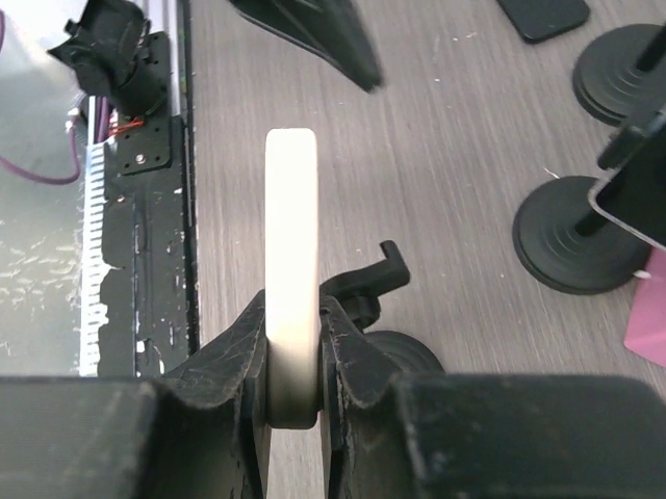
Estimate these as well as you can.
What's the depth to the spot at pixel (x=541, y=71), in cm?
That's 48.4cm.
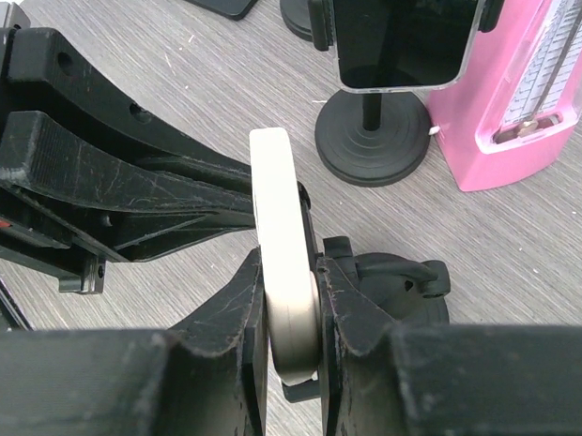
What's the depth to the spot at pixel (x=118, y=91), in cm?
That's 15.6cm.
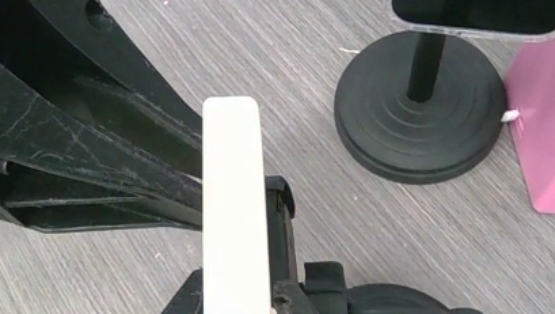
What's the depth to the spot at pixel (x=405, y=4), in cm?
That's 25.2cm.
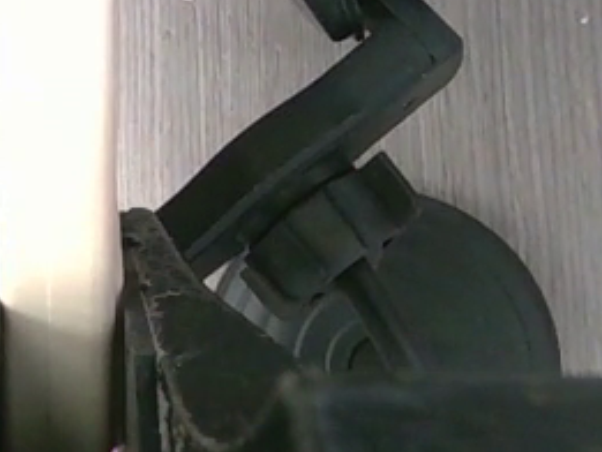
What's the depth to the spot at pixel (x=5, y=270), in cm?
That's 9.8cm.
